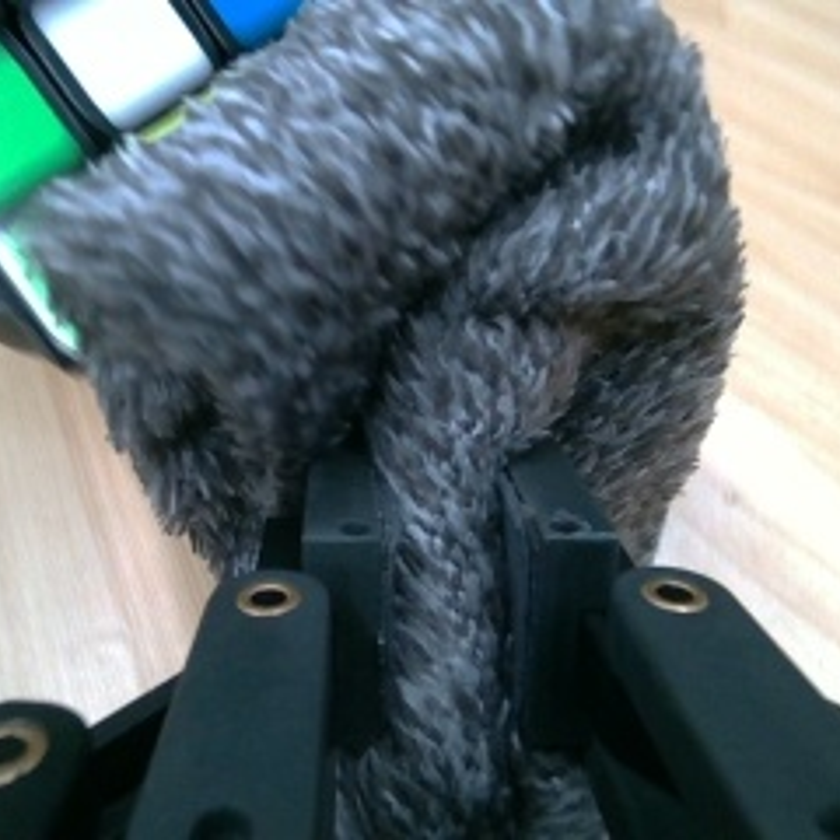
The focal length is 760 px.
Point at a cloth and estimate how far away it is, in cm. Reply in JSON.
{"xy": [446, 295], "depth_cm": 8.7}
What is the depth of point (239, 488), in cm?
9.3
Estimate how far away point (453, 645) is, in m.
0.080
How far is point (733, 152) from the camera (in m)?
0.286
